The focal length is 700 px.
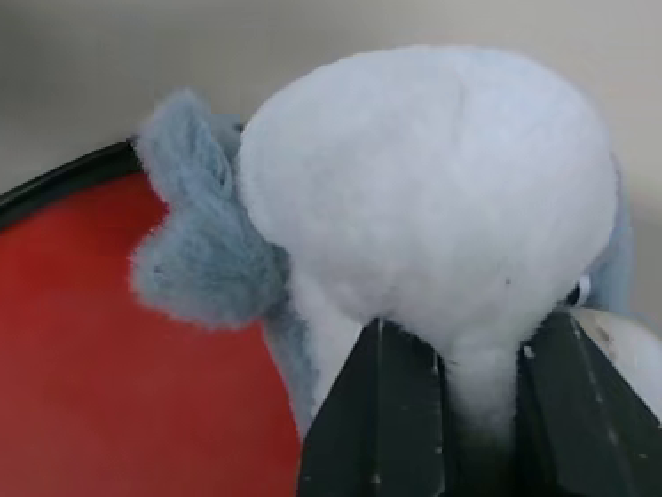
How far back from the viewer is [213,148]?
9.6 cm

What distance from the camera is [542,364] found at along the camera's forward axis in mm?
70

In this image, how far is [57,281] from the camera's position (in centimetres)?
16.9

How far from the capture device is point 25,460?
0.15 m

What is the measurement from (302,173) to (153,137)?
26 mm

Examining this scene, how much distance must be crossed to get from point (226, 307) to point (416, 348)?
0.03 metres

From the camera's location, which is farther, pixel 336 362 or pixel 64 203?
pixel 64 203

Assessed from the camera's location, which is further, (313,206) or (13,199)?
(13,199)

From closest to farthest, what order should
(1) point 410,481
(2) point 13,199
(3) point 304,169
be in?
(1) point 410,481
(3) point 304,169
(2) point 13,199

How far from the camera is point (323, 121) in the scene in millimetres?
83

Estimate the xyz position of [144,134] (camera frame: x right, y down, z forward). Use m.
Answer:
(-0.026, -0.016, 0.099)

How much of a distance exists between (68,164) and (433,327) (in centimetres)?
13.8

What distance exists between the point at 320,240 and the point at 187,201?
0.02 meters

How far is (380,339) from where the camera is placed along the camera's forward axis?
75 millimetres

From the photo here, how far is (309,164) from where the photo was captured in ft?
0.27

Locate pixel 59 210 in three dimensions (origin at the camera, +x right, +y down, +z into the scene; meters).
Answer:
(-0.067, -0.010, 0.178)

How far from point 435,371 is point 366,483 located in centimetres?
1.3

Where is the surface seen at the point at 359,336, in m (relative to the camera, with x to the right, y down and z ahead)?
(0.003, 0.010, 0.077)

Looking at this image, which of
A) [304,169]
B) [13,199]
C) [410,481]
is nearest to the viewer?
[410,481]

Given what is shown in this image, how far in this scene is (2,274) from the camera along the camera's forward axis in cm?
17.1

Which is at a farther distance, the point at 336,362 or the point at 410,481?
the point at 336,362

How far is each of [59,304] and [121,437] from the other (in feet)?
0.12

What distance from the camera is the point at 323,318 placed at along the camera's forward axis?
9.1 cm
